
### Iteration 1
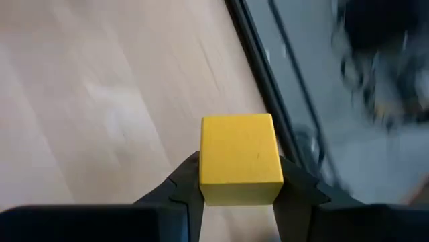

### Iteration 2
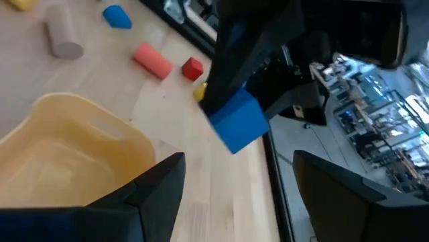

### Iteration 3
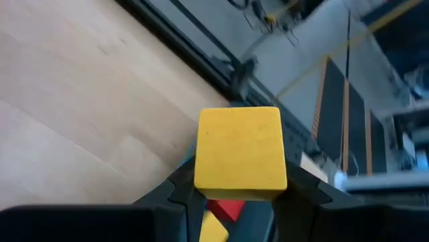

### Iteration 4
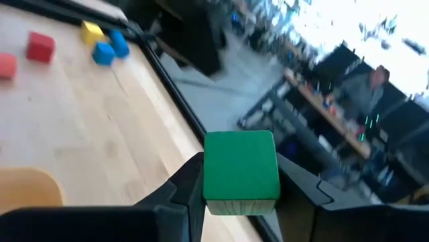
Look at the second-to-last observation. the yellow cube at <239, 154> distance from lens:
8.0 centimetres
